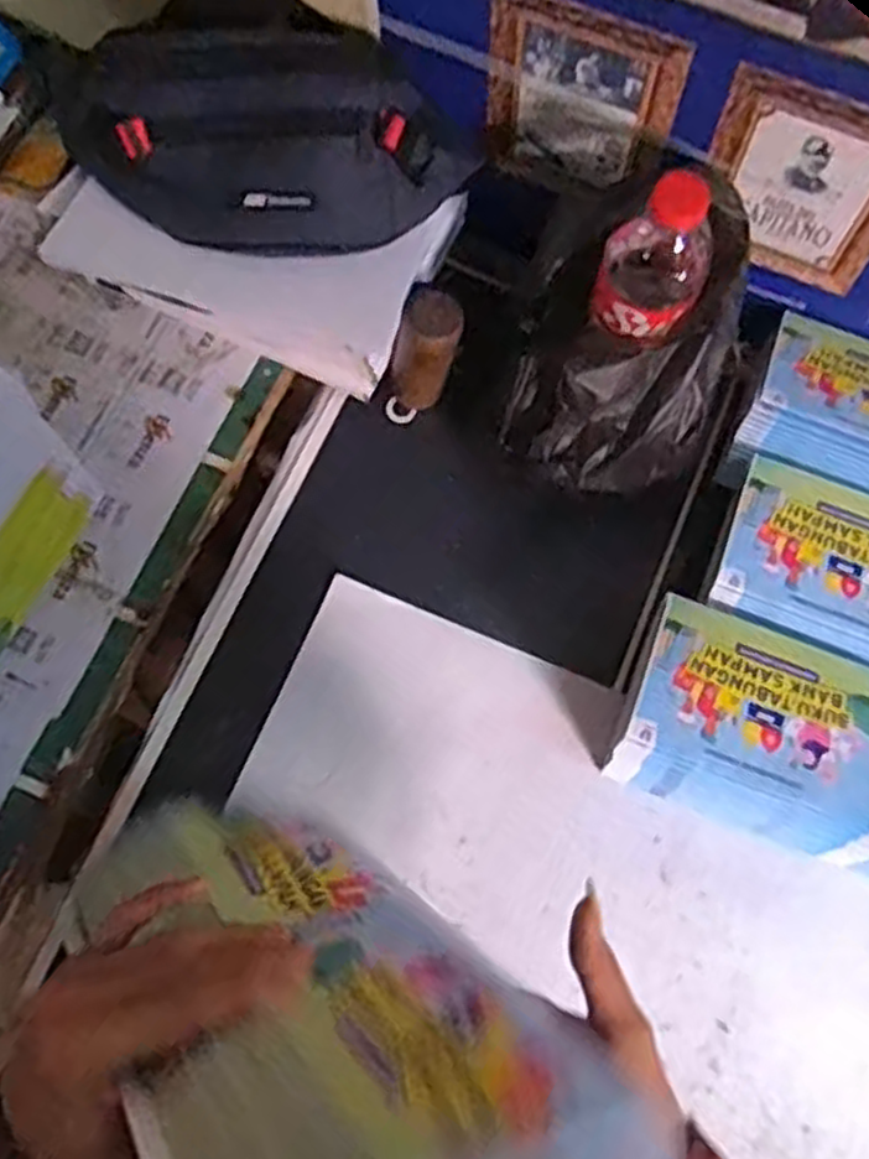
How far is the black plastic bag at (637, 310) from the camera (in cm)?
59.1
